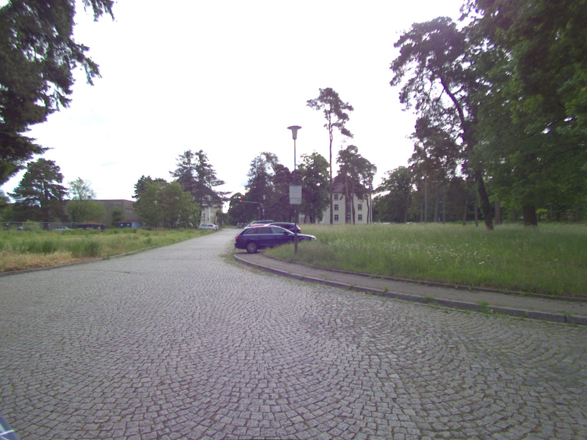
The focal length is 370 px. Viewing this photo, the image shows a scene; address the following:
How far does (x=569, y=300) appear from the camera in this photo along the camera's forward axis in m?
7.40

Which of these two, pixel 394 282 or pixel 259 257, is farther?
pixel 259 257

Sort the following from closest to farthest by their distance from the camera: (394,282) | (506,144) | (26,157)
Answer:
(394,282), (26,157), (506,144)

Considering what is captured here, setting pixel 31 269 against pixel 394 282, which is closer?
pixel 394 282

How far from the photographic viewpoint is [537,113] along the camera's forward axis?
717cm

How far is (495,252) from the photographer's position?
48.3 ft

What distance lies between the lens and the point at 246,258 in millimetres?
17300

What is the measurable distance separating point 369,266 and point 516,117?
5.25 meters

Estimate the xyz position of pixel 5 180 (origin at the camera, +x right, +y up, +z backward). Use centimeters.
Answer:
(-973, 128, -1169)

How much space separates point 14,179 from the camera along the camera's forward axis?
13707 mm

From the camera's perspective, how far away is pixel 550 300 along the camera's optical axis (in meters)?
7.57

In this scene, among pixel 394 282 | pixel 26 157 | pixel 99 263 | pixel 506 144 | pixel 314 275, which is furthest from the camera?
pixel 506 144

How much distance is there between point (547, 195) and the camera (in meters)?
33.7

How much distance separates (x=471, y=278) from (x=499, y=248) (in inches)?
283

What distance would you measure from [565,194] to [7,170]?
135 feet

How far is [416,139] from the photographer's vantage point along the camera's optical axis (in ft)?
232

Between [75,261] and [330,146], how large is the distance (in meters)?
46.6

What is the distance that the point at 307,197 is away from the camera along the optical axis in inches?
3080

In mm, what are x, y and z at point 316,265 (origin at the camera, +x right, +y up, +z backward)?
(763, -1527, -12656)

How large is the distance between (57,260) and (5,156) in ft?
14.8

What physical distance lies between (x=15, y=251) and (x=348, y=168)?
66756mm

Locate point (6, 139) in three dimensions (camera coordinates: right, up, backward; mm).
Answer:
(-10399, 2849, -12530)

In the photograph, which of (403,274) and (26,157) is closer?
(403,274)
